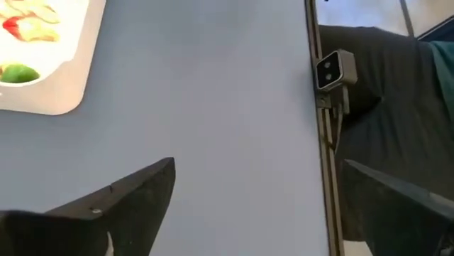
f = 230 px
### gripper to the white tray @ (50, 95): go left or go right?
Left, that's it.

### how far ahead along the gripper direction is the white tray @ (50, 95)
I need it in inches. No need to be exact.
Roughly 3 in ahead of the tips.

